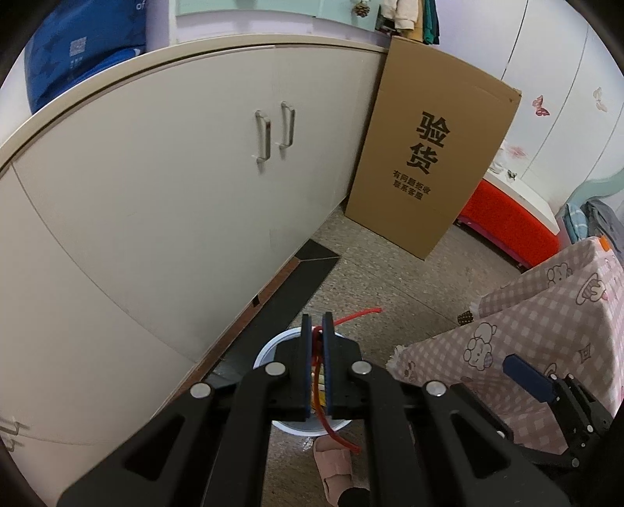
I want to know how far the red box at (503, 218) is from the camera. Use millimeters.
about 950 millimeters

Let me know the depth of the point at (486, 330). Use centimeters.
about 29.0 centimeters

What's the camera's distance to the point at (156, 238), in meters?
about 0.290 meters

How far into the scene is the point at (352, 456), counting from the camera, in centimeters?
about 54.2 centimeters

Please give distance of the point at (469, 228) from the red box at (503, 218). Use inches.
about 10.2 inches

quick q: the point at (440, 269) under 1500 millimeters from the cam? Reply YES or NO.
YES

